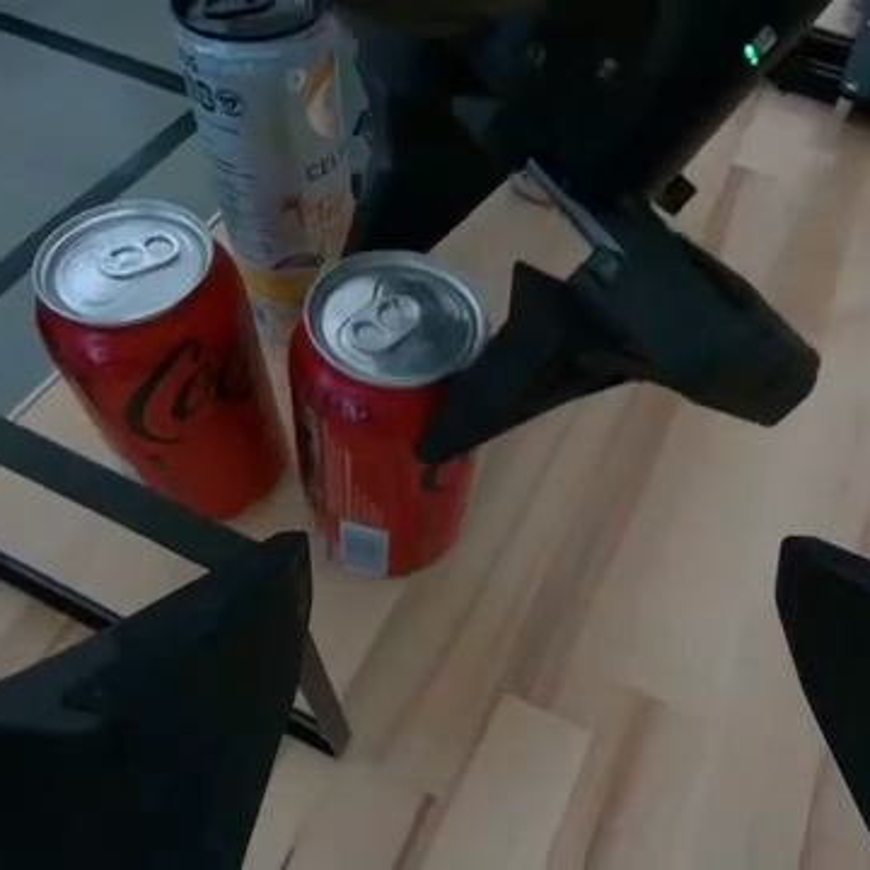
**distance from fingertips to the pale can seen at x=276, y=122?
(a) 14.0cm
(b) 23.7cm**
(b)

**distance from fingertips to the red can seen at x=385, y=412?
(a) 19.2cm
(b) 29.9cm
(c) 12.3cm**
(c)

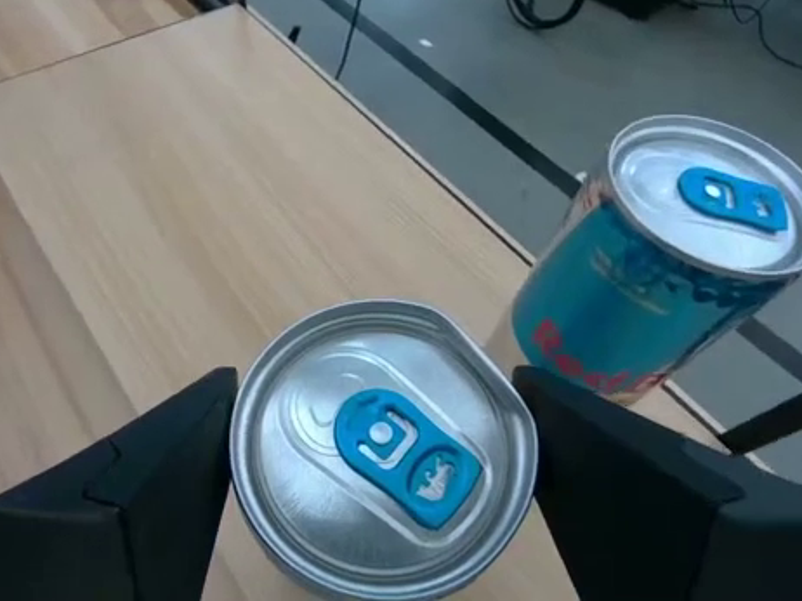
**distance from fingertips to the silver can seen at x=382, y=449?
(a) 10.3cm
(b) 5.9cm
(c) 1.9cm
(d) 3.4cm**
(c)

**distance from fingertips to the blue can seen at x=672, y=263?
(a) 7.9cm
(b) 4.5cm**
(a)

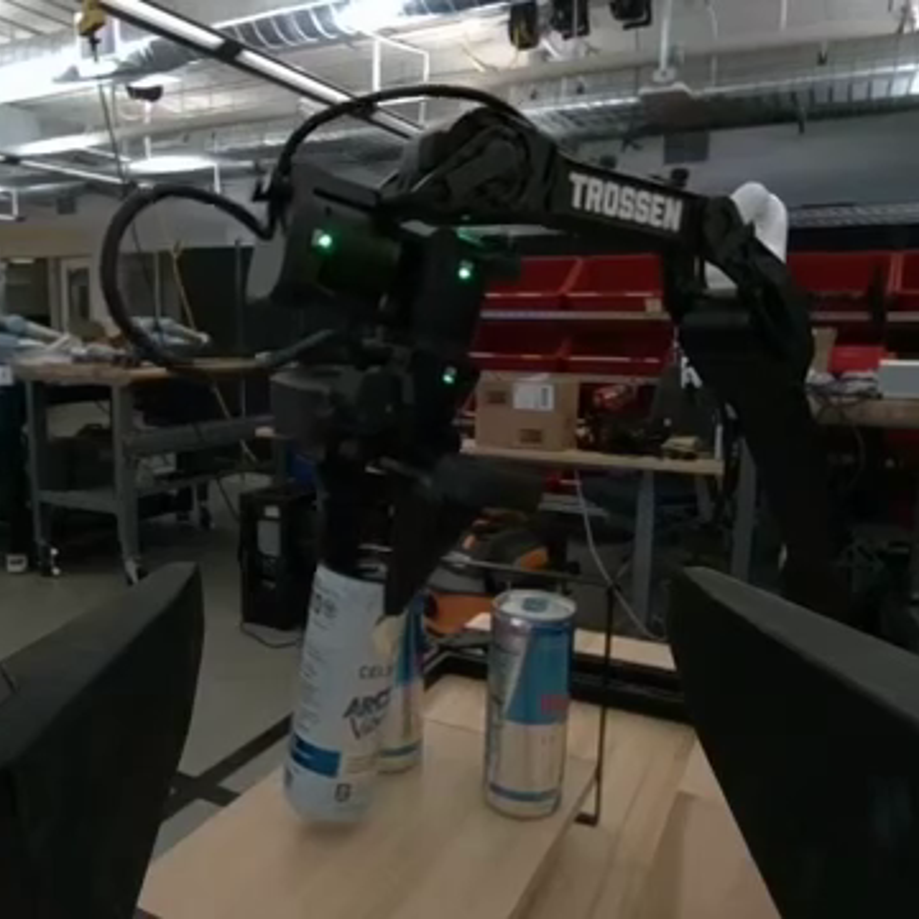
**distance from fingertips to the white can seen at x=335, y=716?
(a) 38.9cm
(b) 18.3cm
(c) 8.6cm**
(a)

